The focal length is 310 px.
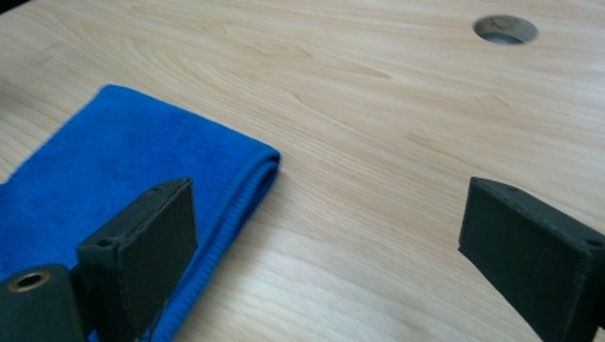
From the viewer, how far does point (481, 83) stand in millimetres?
228

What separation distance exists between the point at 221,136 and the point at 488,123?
171 millimetres

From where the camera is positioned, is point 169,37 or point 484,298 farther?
point 169,37

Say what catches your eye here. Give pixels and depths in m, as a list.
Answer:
- cloth [121, 164]: 0.187 m

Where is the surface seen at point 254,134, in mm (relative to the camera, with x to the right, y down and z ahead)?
(-33, -25, 219)

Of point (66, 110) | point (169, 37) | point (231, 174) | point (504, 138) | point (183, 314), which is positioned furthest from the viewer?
point (169, 37)

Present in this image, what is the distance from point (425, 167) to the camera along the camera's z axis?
0.187 meters

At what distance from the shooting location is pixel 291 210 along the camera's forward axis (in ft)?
0.587

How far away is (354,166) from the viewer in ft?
0.635

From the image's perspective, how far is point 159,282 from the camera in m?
0.071

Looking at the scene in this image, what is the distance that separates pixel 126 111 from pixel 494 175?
23.3 centimetres

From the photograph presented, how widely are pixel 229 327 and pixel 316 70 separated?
19.8cm

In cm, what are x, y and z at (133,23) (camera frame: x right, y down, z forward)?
(-18.8, -16.4, 34.3)

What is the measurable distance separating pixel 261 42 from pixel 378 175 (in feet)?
0.602

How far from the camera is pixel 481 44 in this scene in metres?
0.256

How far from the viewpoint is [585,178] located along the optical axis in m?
0.172

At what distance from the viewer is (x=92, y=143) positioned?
0.650 ft

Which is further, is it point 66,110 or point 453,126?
point 66,110
